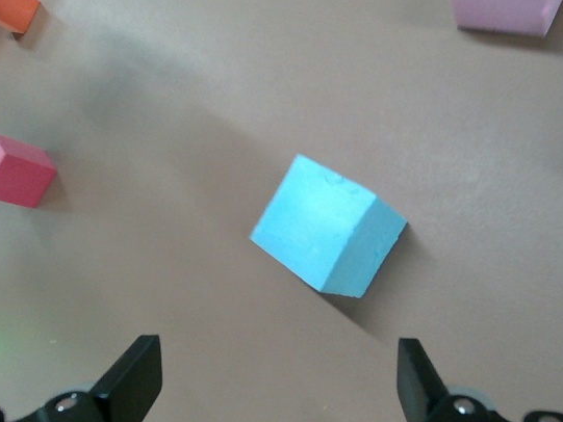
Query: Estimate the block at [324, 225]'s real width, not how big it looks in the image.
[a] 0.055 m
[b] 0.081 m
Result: [b]
